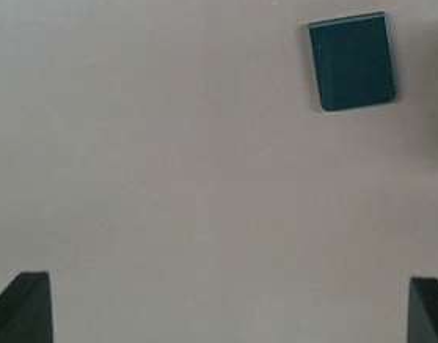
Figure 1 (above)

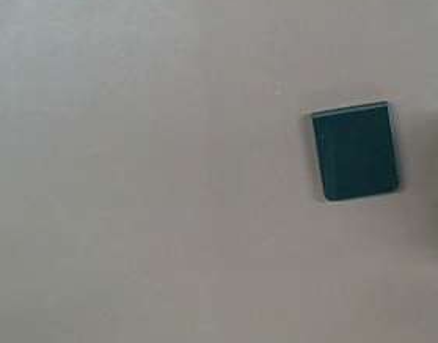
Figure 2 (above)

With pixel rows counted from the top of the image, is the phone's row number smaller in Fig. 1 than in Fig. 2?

yes

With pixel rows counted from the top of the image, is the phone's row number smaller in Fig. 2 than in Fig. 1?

no

